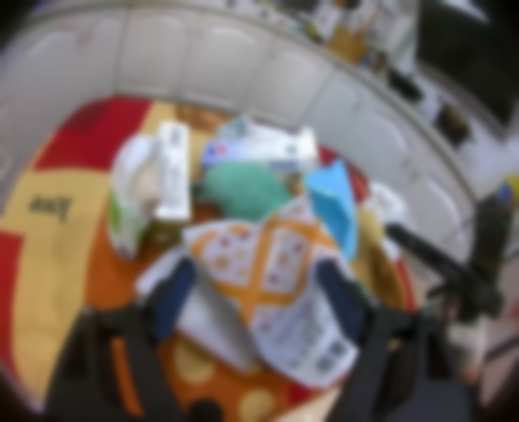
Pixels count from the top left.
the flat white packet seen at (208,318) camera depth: 10 centimeters
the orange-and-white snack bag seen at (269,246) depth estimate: 10 centimeters
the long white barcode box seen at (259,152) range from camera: 20 centimeters
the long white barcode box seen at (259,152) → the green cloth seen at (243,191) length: 6 centimeters
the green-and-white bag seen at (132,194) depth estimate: 9 centimeters
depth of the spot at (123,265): 12 centimeters
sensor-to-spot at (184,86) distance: 104 centimeters
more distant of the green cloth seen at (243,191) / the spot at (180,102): the spot at (180,102)
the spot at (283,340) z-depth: 10 centimeters
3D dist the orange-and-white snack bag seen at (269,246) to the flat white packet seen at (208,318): 6 centimeters
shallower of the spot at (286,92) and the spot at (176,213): the spot at (176,213)
